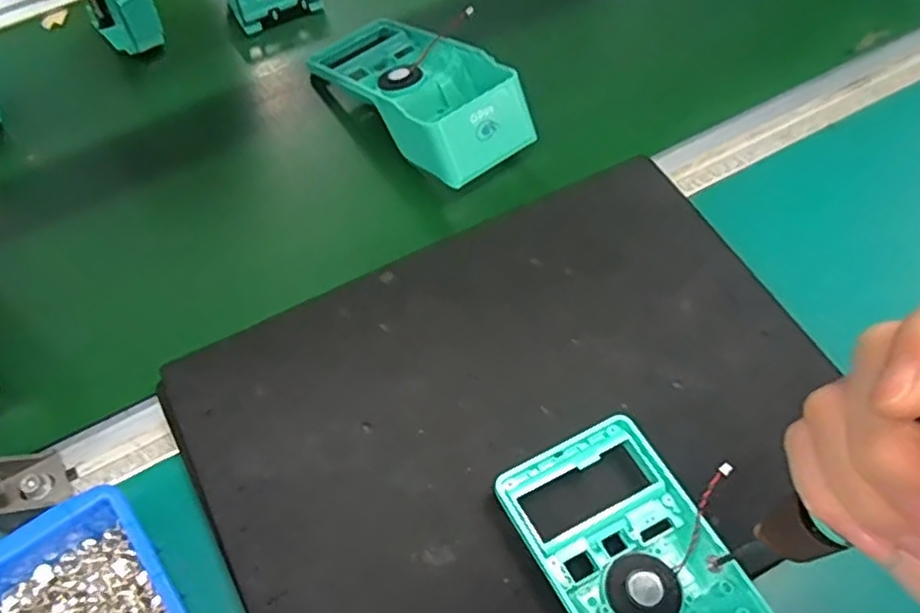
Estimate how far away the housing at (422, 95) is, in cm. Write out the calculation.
Edges: (363, 27), (509, 157)
Real span ≈ 14.5 cm
Span in the image = √((509 - 363)² + (157 - 27)²) = 195 px
Focal length ≈ 670 px
Depth = focal length · real span / span in the image = 670 · 14.5 / 195 = 49.8 cm
